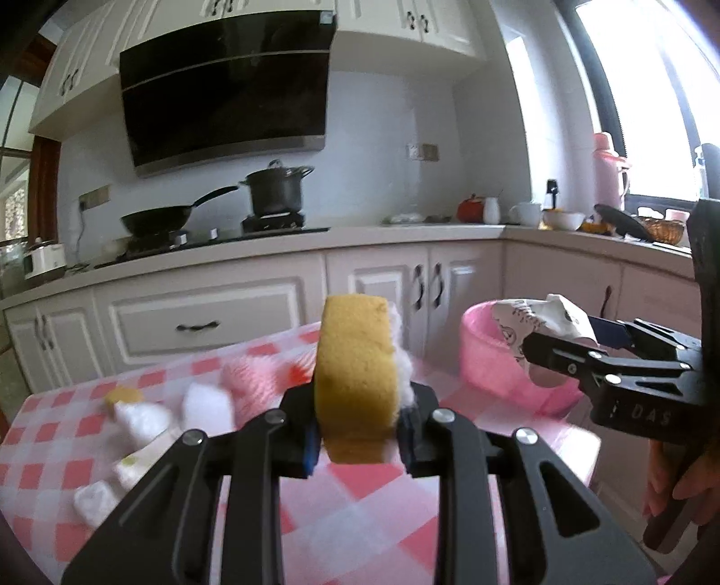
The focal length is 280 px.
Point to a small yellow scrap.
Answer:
[122, 396]

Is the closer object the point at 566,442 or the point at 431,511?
the point at 431,511

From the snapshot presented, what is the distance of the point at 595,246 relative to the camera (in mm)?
475

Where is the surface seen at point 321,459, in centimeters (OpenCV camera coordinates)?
(-3.9, 16.9, 24.9)

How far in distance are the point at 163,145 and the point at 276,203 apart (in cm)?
65.7

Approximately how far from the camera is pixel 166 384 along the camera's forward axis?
0.371 m

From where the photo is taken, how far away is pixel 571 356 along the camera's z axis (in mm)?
110

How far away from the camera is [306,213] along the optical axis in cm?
120.8

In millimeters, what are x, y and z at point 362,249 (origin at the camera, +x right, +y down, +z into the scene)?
(8, -125, 729)

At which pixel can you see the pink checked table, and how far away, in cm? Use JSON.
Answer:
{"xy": [360, 495], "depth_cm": 20.3}

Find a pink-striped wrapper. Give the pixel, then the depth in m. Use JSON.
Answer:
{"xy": [252, 374], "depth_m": 0.300}

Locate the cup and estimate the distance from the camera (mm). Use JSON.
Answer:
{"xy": [540, 324], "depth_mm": 141}

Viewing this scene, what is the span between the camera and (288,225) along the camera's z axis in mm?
876

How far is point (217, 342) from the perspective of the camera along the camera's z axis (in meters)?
0.696

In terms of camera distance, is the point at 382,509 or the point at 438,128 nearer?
the point at 382,509

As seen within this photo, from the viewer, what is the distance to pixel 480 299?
86.7cm

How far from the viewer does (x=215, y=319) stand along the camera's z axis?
680mm

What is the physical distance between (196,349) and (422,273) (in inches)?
27.25

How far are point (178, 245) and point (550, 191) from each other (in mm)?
1229

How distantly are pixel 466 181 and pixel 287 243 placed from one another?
3.603ft

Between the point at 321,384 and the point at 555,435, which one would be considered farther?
the point at 555,435

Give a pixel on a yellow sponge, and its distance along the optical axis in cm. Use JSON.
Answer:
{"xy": [356, 374], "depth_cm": 8.3}
